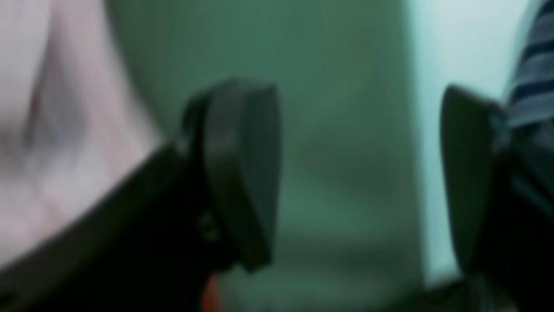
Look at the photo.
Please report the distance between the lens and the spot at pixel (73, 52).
The spot at pixel (73, 52) sits 8.8 inches from the camera.
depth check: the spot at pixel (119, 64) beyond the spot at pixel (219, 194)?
yes
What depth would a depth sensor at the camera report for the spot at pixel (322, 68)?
The camera depth at the spot at pixel (322, 68) is 9.6 inches.
